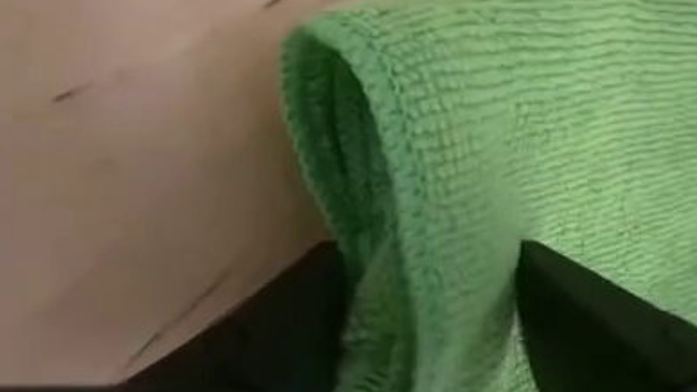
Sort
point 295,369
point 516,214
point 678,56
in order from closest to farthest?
1. point 295,369
2. point 516,214
3. point 678,56

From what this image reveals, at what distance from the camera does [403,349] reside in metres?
0.089

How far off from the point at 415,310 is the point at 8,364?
0.057 metres

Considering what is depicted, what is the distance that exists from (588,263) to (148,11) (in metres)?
0.097

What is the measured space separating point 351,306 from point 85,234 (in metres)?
0.040

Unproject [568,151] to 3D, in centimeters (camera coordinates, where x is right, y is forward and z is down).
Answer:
(4.3, 11.2, -0.9)

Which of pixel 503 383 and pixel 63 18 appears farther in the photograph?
pixel 503 383

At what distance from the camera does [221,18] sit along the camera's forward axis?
0.088m

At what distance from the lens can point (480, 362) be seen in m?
0.098

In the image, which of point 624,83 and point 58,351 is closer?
point 58,351

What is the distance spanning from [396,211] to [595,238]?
5.9 centimetres

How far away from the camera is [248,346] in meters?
0.068

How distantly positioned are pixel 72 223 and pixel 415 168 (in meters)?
0.049

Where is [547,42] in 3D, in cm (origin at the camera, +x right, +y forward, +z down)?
(3.6, 10.2, -2.8)

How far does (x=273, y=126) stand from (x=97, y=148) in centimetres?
2.7

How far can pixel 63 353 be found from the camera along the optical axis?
88 millimetres

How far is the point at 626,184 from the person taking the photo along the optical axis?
125 millimetres

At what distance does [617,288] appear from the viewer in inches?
3.26

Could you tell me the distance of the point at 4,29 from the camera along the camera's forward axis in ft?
0.244

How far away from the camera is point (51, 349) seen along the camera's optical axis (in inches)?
3.40

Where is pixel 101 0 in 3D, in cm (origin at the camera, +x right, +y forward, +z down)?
(-3.3, 7.9, -2.6)

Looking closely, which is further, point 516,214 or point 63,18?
point 516,214

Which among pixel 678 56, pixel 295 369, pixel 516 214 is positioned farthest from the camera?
pixel 678 56
